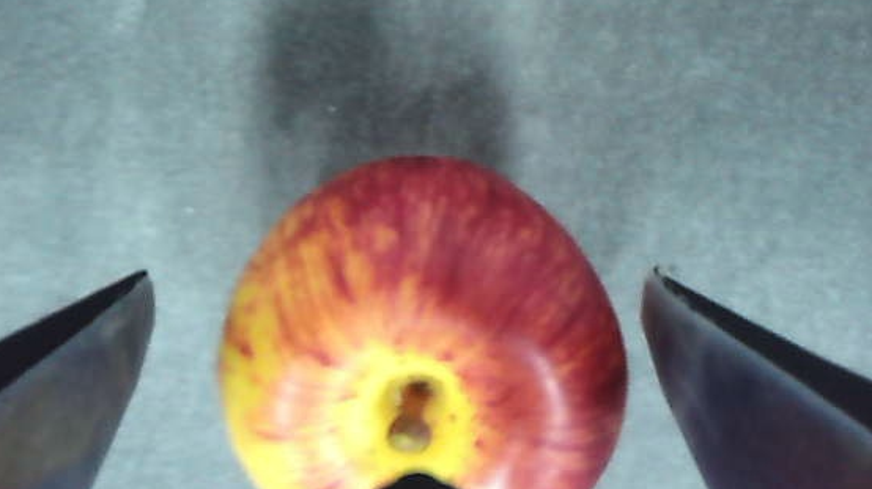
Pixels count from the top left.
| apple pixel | <425, 345> |
